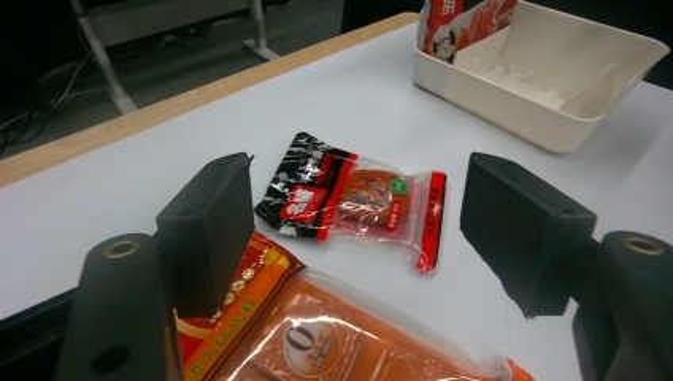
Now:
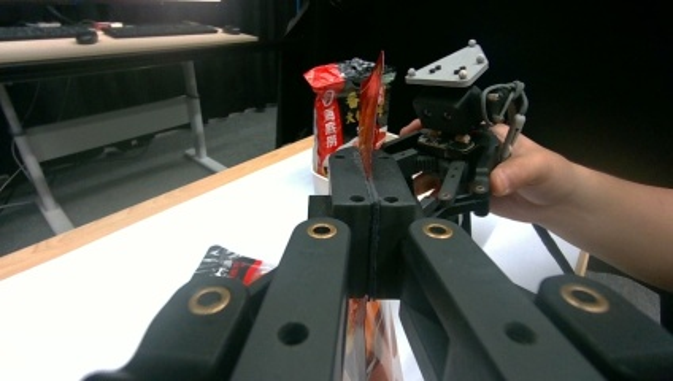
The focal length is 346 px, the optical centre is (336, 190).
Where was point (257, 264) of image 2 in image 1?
[353, 158]
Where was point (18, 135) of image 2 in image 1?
[81, 16]
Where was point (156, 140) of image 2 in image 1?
[214, 29]
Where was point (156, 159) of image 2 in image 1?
[215, 50]
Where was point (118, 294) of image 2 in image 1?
hidden
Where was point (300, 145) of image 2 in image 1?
[387, 24]
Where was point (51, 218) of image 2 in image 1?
[121, 105]
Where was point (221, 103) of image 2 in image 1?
out of view
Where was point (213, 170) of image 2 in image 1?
[273, 64]
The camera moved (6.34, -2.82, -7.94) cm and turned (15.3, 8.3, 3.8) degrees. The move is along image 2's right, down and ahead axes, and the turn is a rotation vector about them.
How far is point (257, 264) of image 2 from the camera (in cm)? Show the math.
Same point in image 1: (353, 158)
Lens distortion: small
Without the rotation = (353, 158) rotated by (-15.3, -8.3, -3.8) degrees = (303, 252)
Parallax in x = 303 - 257 = 46 px
Pixels from centre = 303 - 336 = -33 px
Depth = (focal length * move right - pixels from centre * move ahead) / parallax = (346 * 6.34 - (-33) * (-7.94)) / 46 = (2193.64 - 262.02) / 46 = 1931.62 / 46 = 42.0 cm
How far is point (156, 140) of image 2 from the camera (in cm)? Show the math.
Same point in image 1: (214, 29)
Lens distortion: small
Without the rotation = (214, 29) rotated by (-15.3, -8.3, -3.8) degrees = (159, 134)
Parallax in y = 134 - 140 = -6 px, too small to triangulate
Depth by eye ≈ 225.6 cm
